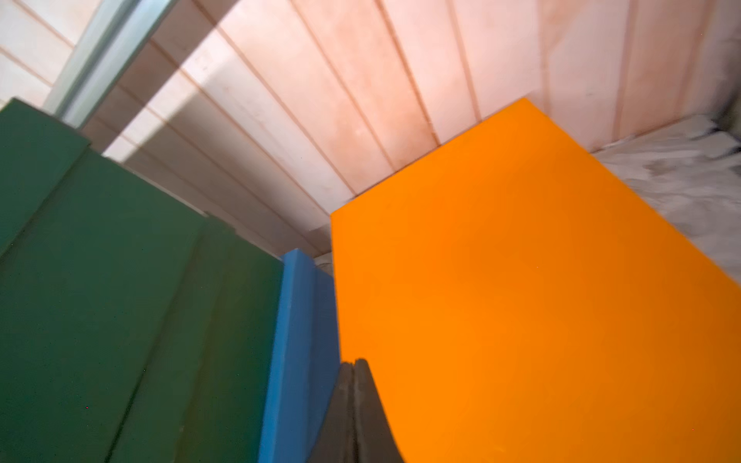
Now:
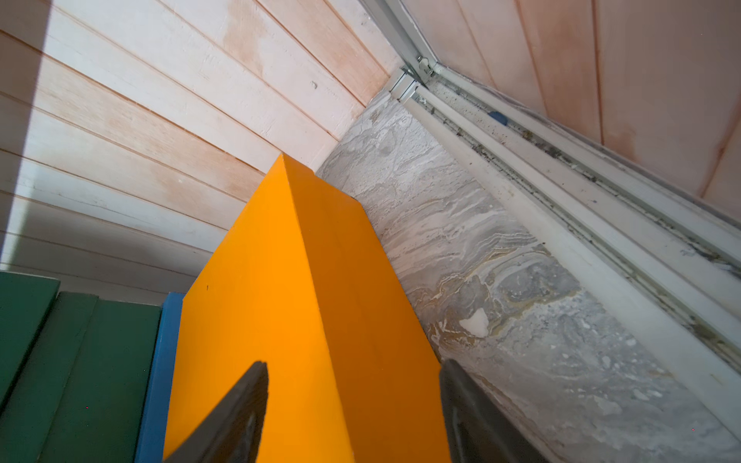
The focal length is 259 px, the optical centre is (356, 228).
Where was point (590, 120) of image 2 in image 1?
out of view
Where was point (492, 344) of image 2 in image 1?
out of view
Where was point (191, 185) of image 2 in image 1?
[365, 141]
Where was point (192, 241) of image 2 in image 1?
[320, 197]
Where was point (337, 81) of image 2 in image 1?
[618, 95]
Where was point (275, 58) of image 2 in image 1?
[582, 34]
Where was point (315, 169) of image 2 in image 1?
hidden
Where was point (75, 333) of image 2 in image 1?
[213, 276]
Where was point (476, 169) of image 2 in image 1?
out of view
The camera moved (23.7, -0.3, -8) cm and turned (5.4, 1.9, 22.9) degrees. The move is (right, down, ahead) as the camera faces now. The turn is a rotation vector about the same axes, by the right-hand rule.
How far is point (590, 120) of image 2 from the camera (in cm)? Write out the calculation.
Match in image 1: out of view, so can't triangulate
Depth ≈ 20.5 cm
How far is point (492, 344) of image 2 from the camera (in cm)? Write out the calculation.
Match in image 1: out of view, so can't triangulate
Depth ≈ 18.9 cm
